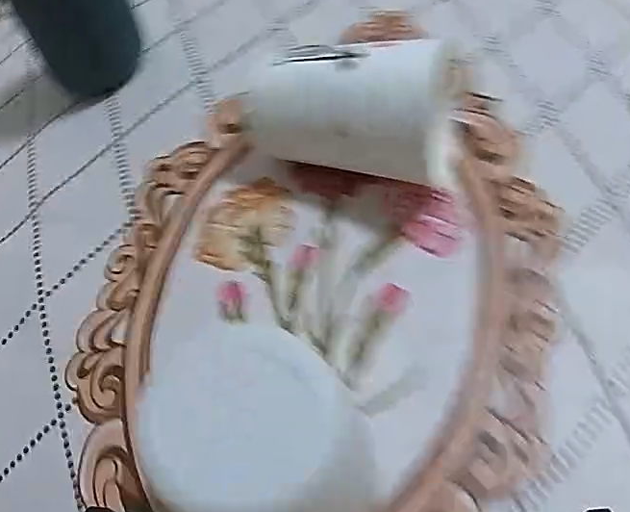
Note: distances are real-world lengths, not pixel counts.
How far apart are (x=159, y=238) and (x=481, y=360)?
0.147m

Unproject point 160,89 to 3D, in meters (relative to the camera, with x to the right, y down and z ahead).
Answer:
(-0.086, -0.095, 0.313)

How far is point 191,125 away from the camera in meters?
0.293

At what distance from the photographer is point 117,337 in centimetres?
23.5

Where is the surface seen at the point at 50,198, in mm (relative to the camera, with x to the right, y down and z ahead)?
(-134, -33, 280)

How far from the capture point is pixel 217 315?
0.233 meters

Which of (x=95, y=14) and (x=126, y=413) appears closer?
(x=126, y=413)

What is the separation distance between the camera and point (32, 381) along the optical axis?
234 mm

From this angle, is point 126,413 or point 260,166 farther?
point 260,166

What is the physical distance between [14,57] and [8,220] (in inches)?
6.17

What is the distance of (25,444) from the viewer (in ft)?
0.727

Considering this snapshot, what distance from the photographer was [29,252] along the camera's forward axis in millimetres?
264

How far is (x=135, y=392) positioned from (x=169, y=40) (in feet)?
0.720

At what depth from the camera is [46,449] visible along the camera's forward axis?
22.0cm

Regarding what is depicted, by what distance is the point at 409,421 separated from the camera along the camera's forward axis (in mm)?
202

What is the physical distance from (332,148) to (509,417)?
11.7 cm

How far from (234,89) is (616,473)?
255mm

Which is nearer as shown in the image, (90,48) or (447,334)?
(447,334)

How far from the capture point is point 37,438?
22.2 centimetres

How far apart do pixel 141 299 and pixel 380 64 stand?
13.4 centimetres

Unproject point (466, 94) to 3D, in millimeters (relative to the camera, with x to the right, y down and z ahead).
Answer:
(75, -84, 287)
